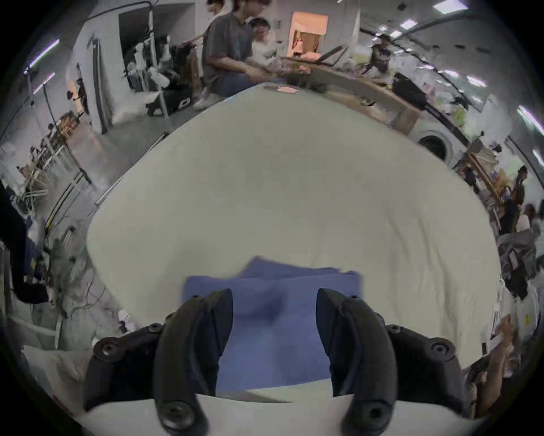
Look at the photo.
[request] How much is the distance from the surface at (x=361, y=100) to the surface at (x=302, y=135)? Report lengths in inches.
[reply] approximately 54.7 inches
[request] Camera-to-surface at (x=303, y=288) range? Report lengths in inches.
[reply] approximately 7.9 inches
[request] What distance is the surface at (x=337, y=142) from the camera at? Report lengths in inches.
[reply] approximately 15.9 inches
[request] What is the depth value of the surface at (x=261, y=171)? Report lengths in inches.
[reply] approximately 12.1 inches
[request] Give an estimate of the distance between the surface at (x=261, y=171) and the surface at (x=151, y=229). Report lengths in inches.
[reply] approximately 9.1 inches
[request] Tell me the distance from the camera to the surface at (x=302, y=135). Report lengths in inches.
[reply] approximately 15.6 inches
